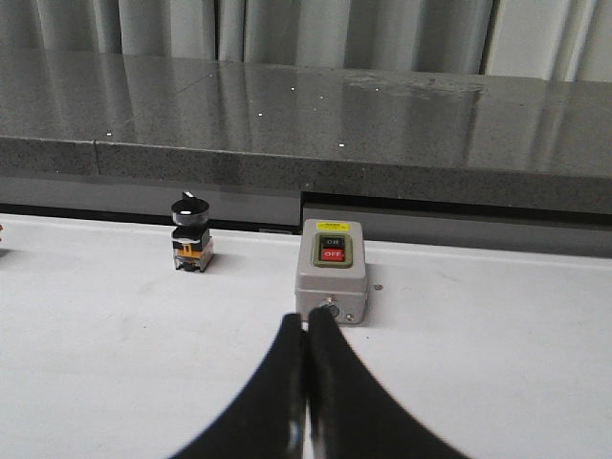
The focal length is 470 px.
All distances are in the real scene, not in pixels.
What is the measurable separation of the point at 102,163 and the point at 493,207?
0.427 m

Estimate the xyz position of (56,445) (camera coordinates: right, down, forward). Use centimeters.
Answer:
(-14.9, 13.7, 28.8)

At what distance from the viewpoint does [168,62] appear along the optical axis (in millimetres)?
979

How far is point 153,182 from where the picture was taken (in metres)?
0.535

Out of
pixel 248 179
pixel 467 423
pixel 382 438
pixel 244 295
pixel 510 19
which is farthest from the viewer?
pixel 510 19

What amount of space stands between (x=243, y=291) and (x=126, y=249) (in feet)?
0.478

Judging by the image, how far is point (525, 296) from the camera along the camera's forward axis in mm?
449

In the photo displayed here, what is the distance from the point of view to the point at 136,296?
1.384 ft

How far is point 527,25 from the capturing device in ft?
3.237

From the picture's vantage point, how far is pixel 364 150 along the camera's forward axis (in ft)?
1.718

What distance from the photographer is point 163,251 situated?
1.616 feet

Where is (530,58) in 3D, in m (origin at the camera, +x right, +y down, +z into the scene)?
(0.485, -0.341, 1.015)

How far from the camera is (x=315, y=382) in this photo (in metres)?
0.086

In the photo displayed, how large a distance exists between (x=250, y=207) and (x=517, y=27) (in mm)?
783

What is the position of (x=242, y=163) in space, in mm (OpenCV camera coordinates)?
(-64, -59, 498)

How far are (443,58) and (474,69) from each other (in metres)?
0.073

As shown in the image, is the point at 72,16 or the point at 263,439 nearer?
the point at 263,439

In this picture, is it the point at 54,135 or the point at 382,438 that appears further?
the point at 54,135

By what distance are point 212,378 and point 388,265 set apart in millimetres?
224

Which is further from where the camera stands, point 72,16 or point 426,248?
point 72,16

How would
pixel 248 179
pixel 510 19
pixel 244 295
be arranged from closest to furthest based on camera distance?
pixel 244 295 → pixel 248 179 → pixel 510 19

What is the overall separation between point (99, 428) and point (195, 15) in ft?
3.054

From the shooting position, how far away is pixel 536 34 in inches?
39.06
